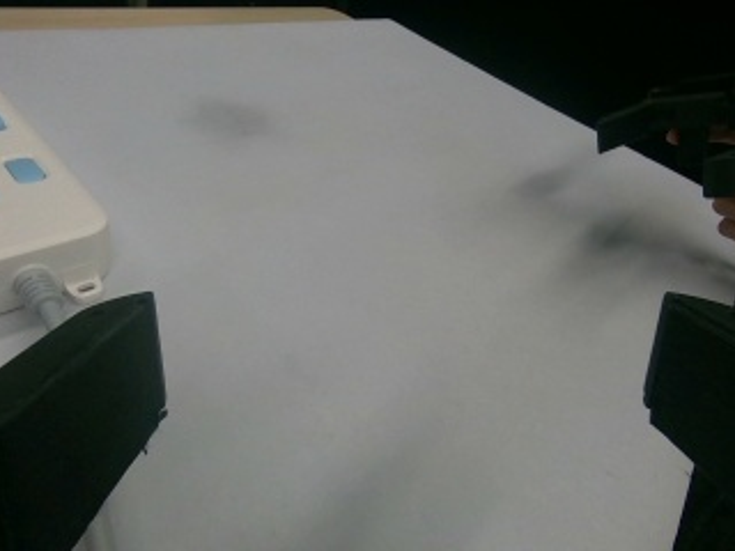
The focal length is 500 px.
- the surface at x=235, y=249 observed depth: 25.7 cm
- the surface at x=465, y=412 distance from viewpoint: 22.5 cm
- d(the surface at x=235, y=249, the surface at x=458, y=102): 33.7 cm
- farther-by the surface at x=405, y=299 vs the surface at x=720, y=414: 19.5 cm
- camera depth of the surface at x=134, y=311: 7.7 cm
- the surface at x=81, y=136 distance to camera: 28.8 cm
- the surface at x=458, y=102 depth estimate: 50.5 cm
